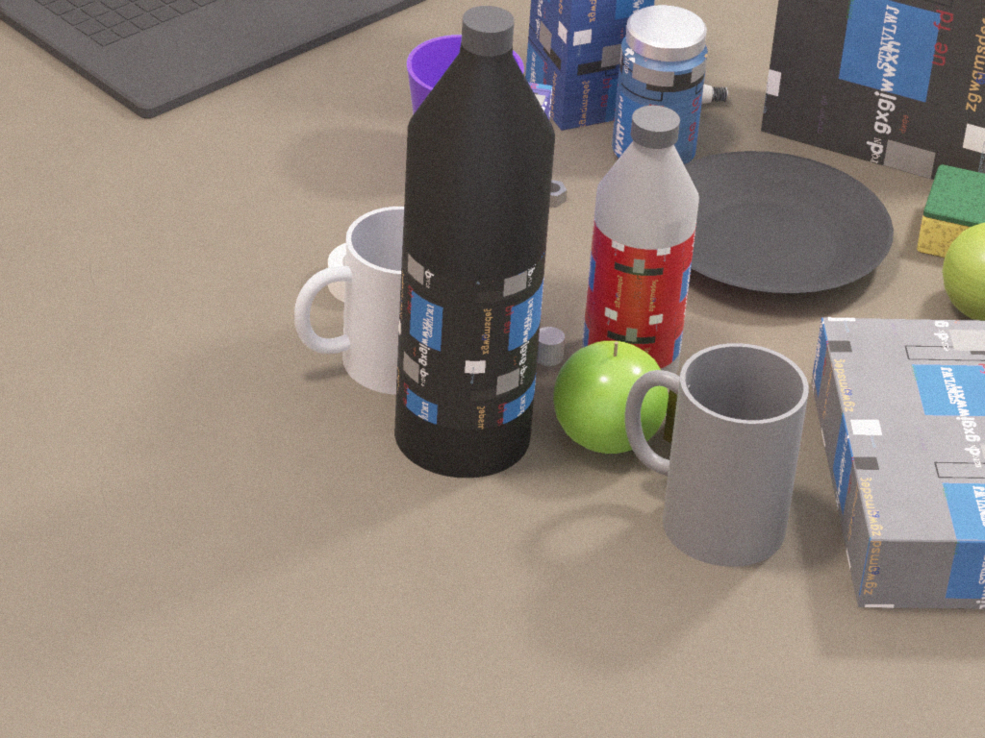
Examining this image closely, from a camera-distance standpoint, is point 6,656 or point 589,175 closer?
point 6,656

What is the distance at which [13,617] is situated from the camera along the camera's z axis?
1.654m

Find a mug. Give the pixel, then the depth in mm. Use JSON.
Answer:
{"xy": [726, 455], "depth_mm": 1670}

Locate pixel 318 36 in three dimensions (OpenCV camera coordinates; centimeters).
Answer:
(-13.4, -25.6, 216.2)

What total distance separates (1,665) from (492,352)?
35.0 centimetres

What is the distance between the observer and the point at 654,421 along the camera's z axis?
5.822 ft

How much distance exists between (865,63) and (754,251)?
0.173 meters

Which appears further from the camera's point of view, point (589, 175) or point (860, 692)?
point (589, 175)

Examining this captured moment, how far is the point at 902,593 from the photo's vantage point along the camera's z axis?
5.558ft

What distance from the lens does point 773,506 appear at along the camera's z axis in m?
1.704

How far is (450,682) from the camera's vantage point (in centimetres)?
163.1

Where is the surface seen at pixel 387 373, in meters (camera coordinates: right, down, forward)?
(-0.069, 0.003, 1.828)

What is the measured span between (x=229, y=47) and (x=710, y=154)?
1.236 ft

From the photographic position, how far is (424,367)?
173.2 cm

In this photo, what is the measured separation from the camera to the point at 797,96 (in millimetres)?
2078

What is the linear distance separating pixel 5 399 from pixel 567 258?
0.410m

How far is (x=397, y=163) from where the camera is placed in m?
2.049

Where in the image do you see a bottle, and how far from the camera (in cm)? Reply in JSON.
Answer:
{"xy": [643, 243], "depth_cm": 178.2}

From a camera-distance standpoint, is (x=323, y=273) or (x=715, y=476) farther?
(x=323, y=273)
